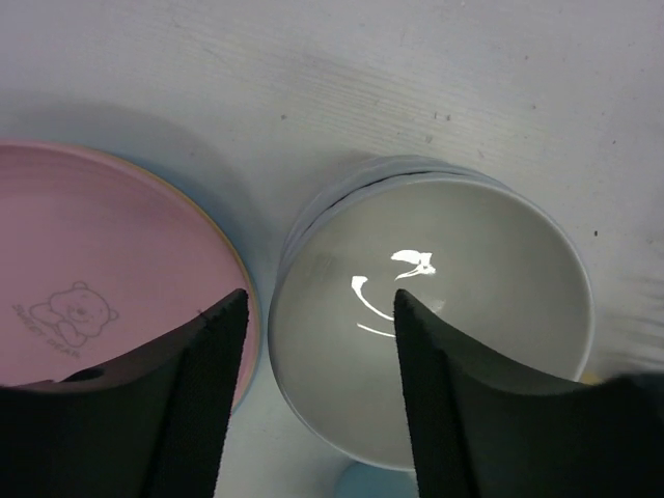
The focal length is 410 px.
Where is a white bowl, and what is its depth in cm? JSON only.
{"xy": [452, 238], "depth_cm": 18.4}
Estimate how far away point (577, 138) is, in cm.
24.4
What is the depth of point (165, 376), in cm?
7.9
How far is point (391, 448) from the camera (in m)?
0.162
